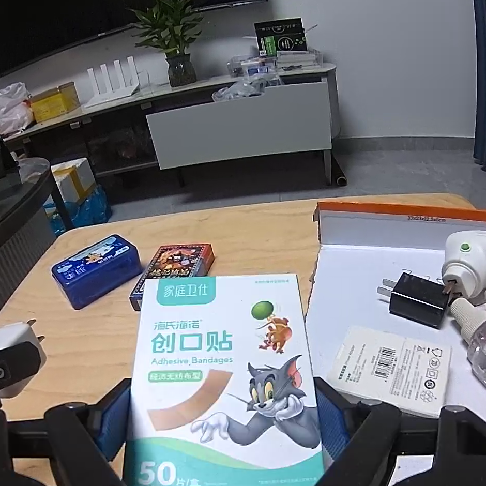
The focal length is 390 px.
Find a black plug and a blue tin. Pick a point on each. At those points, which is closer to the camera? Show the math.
Black plug: at (417, 298), depth ≈ 27.4 cm
Blue tin: at (104, 266), depth ≈ 38.9 cm
Compare the depths: 27.4 < 38.9
Closer: black plug
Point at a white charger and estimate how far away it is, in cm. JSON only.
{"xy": [477, 256], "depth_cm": 26.3}
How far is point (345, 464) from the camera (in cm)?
6.7
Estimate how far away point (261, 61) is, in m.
1.247
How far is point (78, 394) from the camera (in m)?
0.293
